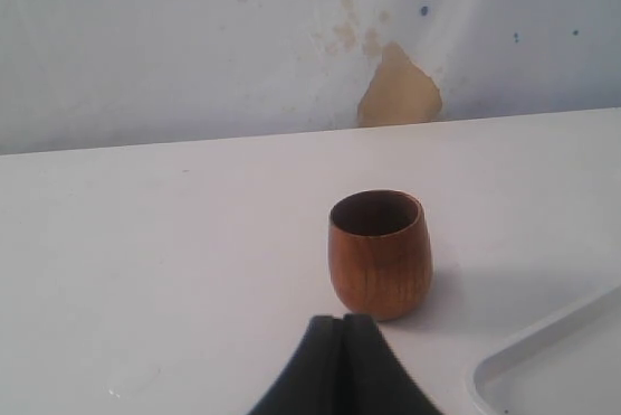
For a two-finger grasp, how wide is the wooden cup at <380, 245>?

~7.2 cm

